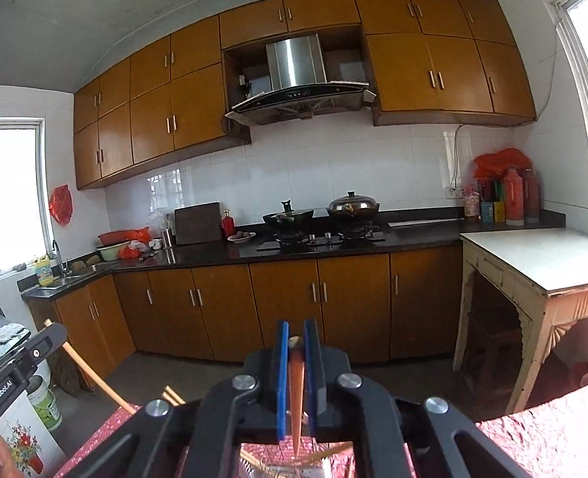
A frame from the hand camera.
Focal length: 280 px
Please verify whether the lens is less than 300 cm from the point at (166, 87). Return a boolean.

true

